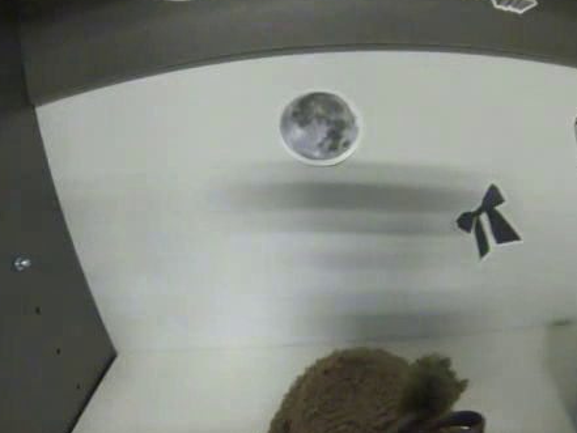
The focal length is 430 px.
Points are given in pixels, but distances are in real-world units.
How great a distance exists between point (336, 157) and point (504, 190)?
0.10 m

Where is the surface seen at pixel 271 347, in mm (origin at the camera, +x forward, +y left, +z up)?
(251, 11, -93)

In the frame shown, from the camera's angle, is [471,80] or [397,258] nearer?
[471,80]

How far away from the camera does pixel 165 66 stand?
19.2cm

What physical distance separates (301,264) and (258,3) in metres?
0.16

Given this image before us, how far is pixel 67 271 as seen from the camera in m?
0.24

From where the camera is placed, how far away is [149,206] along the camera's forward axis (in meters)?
0.22

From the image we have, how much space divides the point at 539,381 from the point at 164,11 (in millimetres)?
312

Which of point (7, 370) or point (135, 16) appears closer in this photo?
point (7, 370)

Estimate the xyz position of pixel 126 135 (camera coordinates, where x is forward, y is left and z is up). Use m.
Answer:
(0.205, 0.083, 0.052)

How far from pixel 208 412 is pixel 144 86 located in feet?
0.67

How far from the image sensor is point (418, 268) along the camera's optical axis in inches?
9.03

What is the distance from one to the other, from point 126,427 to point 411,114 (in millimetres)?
248

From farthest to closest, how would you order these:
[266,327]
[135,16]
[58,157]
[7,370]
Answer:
[266,327] → [58,157] → [135,16] → [7,370]

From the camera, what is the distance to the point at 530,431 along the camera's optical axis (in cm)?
16.7

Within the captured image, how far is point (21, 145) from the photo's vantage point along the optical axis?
0.663 ft

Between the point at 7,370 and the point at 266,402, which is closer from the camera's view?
the point at 7,370

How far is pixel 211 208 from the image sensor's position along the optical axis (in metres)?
0.22

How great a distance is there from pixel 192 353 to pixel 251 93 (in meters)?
0.19

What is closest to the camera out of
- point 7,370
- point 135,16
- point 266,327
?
point 7,370

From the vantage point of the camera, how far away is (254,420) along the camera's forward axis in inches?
7.83

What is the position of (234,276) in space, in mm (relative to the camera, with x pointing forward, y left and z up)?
(234, 31, -38)

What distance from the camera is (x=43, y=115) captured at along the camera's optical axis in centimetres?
20.2
